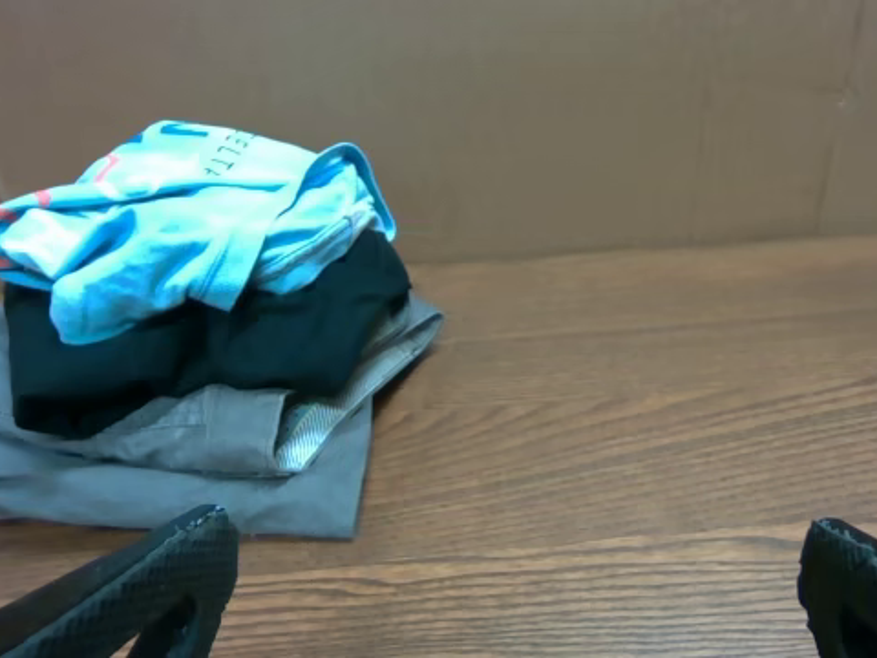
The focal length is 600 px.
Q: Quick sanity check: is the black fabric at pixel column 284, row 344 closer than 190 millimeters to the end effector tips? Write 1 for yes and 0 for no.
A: 0
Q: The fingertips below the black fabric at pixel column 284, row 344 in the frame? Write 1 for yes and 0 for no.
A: 1
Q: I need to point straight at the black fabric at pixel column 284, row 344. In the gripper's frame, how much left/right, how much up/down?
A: left 129 millimeters, down 75 millimeters
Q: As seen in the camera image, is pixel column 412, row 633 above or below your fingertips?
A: below
